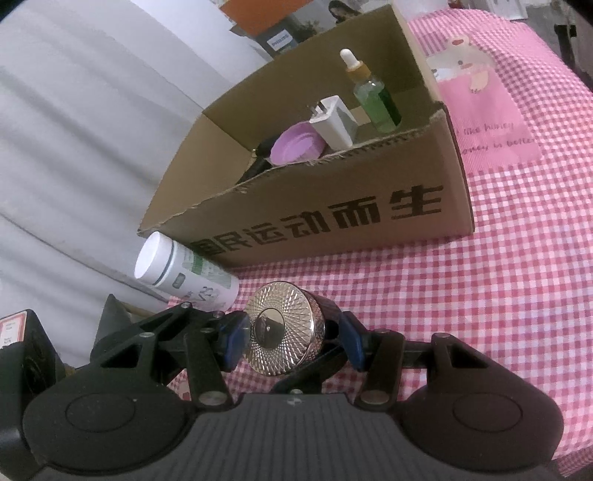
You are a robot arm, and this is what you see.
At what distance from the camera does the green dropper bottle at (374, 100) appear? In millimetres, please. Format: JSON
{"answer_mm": 227}

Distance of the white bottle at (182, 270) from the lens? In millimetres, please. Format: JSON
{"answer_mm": 245}

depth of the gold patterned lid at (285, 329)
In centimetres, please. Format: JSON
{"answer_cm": 13.3}

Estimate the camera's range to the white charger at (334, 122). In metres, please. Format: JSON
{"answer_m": 0.260}

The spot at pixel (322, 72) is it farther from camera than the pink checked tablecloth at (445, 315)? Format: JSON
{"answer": true}

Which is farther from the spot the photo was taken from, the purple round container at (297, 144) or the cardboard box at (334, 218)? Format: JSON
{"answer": "purple round container"}

